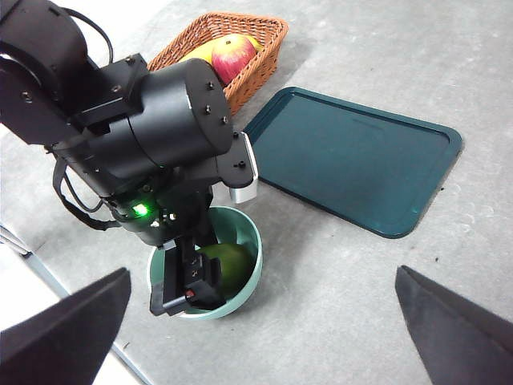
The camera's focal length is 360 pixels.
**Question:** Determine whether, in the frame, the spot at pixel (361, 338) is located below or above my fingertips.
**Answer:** below

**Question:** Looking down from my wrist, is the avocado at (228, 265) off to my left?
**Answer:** yes

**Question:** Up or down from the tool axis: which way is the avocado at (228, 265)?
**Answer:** down

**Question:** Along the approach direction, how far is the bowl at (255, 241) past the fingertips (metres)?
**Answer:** ~0.224 m

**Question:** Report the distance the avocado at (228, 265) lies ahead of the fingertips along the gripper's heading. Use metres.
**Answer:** ~0.198 m

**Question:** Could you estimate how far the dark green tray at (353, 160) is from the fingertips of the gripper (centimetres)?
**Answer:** ~35.0 cm

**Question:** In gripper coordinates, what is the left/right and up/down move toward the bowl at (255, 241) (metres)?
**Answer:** 0.008 m to the left / 0.111 m down

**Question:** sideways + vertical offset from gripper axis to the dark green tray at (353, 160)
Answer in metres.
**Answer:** 0.112 m to the right / 0.055 m down

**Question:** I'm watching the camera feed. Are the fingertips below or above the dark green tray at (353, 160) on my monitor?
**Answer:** below

